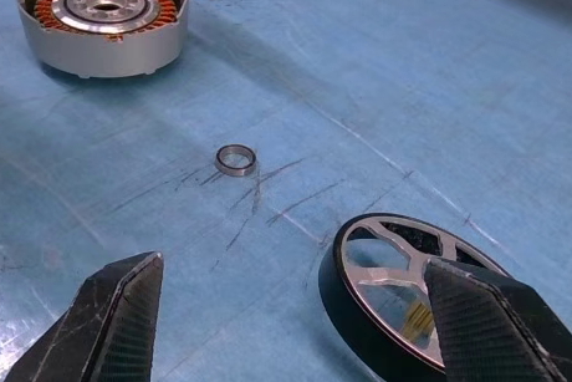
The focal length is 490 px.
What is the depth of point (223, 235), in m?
0.212
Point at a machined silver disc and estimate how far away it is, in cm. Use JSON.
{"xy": [95, 6], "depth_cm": 27.7}
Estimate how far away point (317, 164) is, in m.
0.248
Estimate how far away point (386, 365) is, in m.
0.158
